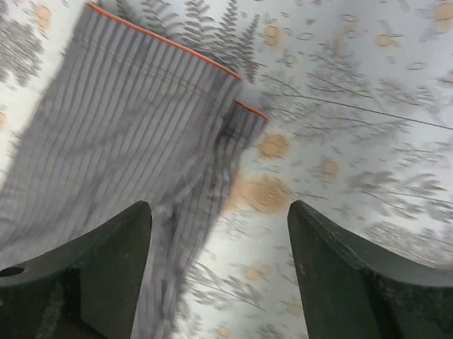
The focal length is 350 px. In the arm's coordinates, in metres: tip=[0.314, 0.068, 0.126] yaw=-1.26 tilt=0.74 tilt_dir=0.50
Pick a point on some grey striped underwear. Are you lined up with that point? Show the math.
Grey striped underwear: at (140, 131)
Where the gripper would land if lowered straight down: (247, 165)
Error right in the picture ≈ -0.085 m
Error up in the picture ≈ 0.026 m
Picture right, in the arm's axes = (cos(yaw), sin(yaw)) = (cos(-1.26), sin(-1.26)) = (0.306, -0.952)
Picture up, in the arm's axes = (-sin(yaw), cos(yaw)) = (0.952, 0.306)
Move = error right * picture right + error up * picture up = -0.085 * (0.306, -0.952) + 0.026 * (0.952, 0.306) = (-0.001, 0.089) m
New position = tip + move = (0.314, 0.068) + (-0.001, 0.089) = (0.313, 0.157) m
Length of the move = sqrt((-0.001)^2 + 0.089^2) = 0.089 m
Lined up (within 0.02 m)? 0.089 >= 0.02, so no
